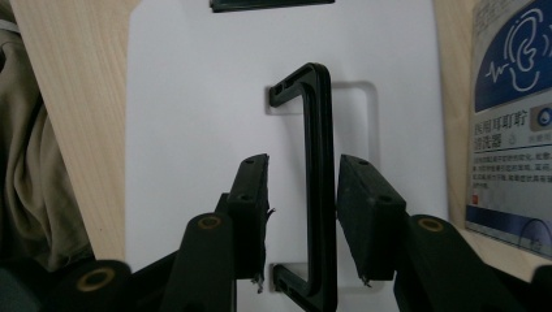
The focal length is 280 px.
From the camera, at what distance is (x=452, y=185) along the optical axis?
0.552 ft

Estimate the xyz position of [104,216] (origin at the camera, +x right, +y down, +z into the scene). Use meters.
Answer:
(-0.113, 0.040, 0.186)

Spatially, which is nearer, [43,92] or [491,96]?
[491,96]

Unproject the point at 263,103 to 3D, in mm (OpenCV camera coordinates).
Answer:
(-6, -28, 152)

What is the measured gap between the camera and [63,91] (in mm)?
194

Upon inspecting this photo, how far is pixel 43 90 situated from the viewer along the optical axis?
0.196 metres

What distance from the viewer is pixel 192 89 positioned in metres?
0.157

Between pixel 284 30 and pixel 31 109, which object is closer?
pixel 284 30

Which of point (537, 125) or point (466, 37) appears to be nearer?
point (537, 125)

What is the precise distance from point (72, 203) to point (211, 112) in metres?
0.224

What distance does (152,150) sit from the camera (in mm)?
159

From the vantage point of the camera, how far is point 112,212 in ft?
0.609

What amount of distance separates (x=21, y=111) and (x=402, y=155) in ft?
1.135

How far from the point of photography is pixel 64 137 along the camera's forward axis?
19.2 cm

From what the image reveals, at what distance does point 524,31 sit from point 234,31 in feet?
0.455

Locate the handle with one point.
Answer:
(318, 163)

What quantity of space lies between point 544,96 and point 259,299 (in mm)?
164

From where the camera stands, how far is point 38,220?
0.283m
